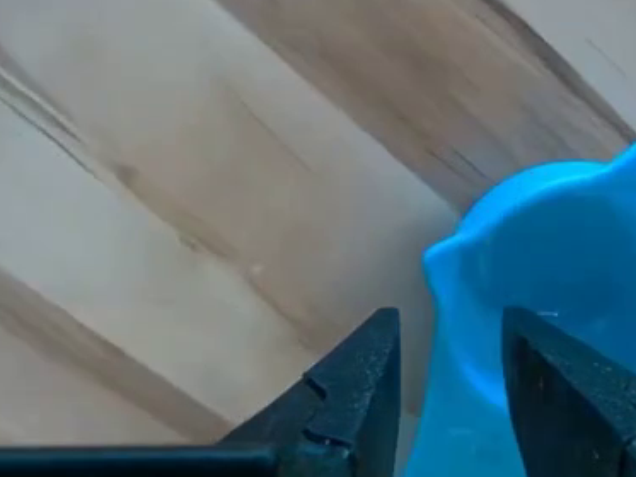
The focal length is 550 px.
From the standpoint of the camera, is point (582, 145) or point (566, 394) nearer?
point (566, 394)

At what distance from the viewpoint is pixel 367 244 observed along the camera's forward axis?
14.5 cm

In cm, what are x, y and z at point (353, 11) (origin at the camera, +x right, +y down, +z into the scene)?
(0.9, -5.3, 12.8)

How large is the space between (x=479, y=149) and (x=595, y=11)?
1.64 inches

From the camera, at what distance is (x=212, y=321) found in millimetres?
156

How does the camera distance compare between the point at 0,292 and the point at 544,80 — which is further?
the point at 0,292

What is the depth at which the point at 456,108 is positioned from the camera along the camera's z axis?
0.431ft

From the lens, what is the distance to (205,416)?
166mm

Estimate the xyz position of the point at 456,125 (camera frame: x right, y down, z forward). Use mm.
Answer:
(34, -28, 133)

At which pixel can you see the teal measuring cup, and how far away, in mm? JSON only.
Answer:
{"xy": [590, 275], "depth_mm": 122}

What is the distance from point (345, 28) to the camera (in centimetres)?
12.9

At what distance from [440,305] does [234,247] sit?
60 millimetres

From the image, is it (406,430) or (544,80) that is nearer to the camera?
(544,80)

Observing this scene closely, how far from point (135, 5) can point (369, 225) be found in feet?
0.244

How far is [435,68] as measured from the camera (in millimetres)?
129

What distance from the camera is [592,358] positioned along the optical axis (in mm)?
76

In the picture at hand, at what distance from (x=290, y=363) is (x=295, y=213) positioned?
43mm

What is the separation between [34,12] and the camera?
5.37 inches
